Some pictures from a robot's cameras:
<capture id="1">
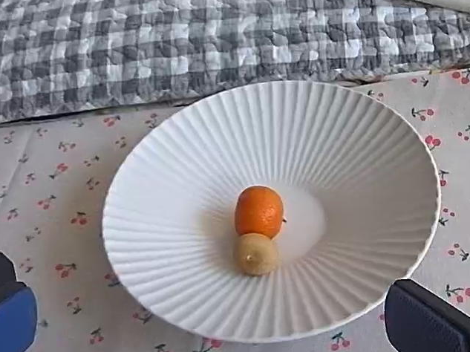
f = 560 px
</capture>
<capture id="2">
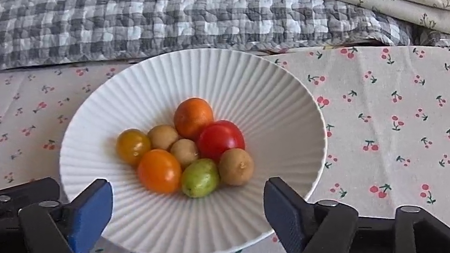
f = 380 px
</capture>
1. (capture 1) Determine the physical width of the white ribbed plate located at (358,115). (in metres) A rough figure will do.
0.21
